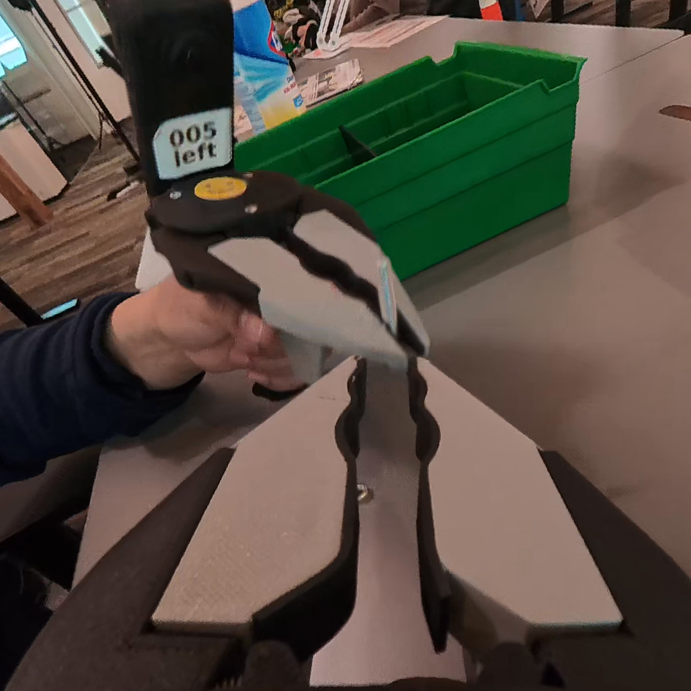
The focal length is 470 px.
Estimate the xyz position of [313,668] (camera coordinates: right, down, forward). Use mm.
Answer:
(-14, 143, 189)

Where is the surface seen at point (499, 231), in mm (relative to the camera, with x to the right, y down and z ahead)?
(132, -91, 395)

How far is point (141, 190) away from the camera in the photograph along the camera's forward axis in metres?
4.583

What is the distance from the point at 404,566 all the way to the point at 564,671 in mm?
171

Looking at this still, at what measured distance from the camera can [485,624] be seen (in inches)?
2.40

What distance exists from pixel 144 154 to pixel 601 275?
0.283m

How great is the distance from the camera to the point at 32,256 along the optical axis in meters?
4.197

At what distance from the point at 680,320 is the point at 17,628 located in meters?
0.479

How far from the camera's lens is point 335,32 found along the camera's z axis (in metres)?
1.390

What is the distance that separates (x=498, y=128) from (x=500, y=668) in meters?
0.357

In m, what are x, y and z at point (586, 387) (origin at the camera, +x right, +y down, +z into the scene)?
(0.136, 0.025, 0.247)

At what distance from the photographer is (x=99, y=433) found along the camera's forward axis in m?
0.373

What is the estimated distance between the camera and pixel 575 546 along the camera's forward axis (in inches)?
2.67

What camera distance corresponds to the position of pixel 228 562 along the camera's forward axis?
0.229 feet

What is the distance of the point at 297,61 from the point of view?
155.8 cm

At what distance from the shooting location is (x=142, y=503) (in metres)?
0.311
